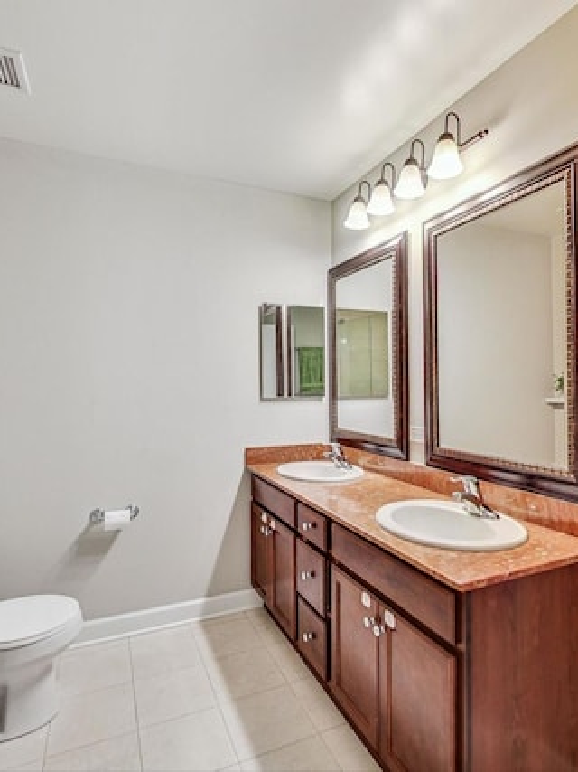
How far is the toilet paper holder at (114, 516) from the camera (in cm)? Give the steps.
Endpoints: (88, 519), (138, 514)
Physical size ≈ 25.9 cm
Size in the image = sqrt((138 - 88)^2 + (519 - 514)^2) = 50 px
Focal length ≈ 450 px
Depth = focal length * physical size / size in the image = 450 * 25.9 / 50 = 233.1 cm
